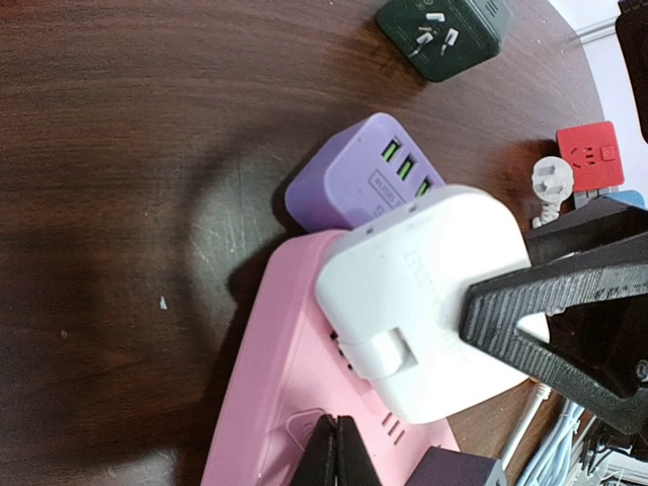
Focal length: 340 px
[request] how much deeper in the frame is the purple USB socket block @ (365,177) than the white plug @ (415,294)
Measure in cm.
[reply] 3.7 centimeters.
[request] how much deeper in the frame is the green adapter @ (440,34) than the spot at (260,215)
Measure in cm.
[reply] 2.1 centimeters.
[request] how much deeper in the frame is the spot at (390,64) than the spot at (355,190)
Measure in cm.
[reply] 5.5 centimeters.
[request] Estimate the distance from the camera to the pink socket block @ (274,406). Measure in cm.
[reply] 8.6 centimeters.
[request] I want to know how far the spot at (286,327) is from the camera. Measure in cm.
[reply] 9.4 centimeters.
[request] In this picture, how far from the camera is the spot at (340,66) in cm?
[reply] 15.3 centimeters.
